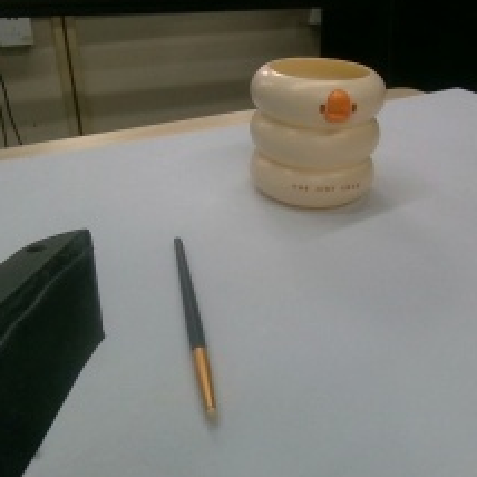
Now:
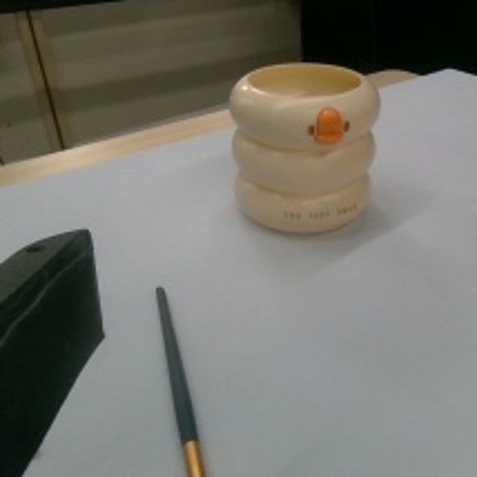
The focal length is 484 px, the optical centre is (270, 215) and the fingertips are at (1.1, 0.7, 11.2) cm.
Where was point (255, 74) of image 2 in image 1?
[275, 63]
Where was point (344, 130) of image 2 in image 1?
[351, 111]
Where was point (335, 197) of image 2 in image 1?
[340, 175]
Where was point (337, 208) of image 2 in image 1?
[342, 185]
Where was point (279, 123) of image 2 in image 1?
[295, 101]
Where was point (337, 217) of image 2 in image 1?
[341, 193]
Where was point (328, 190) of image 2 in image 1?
[335, 167]
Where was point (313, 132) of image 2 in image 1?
[324, 110]
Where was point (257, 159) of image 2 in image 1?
[273, 136]
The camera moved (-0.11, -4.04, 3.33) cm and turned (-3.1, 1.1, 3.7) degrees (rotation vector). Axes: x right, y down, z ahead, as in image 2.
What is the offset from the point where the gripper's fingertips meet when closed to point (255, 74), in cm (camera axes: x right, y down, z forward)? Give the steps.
Match in image 1: (275, 63)
Lens distortion: small
With the camera's turn undone = (275, 63) rotated by (3.1, -1.1, -3.7) degrees = (255, 34)
Shift in y = 34 - 74 = -40 px
Pixels from centre = 34 - 215 = -181 px
Depth = (focal length × move down - pixels from centre × move ahead) / shift = (484 × (-4.04) - (-181) × 3.33) / (-40) = (-1955.36 - (-602.73)) / (-40) = -1352.63 / (-40) = 33.8 cm
Right of the camera = (x - centre x) × depth / focal length = (255 - 270) × 33.8 / 484 = -1.0 cm
Down from the camera = (y - centre y) × depth / focal length = (74 - 215) × 33.8 / 484 = -9.8 cm
Offset = (right, down, depth) - fingertips = (-1.0, -9.8, 33.8) - (1.1, 0.7, 11.2) = (-2.1, -10.5, 22.6) cm
If I closed now, would that point be between the fingertips? no
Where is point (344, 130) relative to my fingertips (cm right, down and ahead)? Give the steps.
Match in image 1: (351, 111)
Lens distortion: small
With the camera's turn undone = (351, 111) rotated by (3.1, -1.1, -3.7) degrees = (335, 79)
Shift in y = 79 - 130 = -51 px
Pixels from centre = 79 - 215 = -136 px
Depth = (focal length × move down - pixels from centre × move ahead) / shift = (484 × (-4.04) - (-136) × 3.33) / (-51) = (-1955.36 - (-452.88)) / (-51) = -1502.48 / (-51) = 29.5 cm
Right of the camera = (x - centre x) × depth / focal length = (344 - 270) × 29.5 / 484 = 4.5 cm
Down from the camera = (y - centre y) × depth / focal length = (130 - 215) × 29.5 / 484 = -5.2 cm
Offset = (right, down, depth) - fingertips = (4.5, -5.2, 29.5) - (1.1, 0.7, 11.2) = (3.4, -5.9, 18.3) cm
If I closed now, would that point be between the fingertips? no
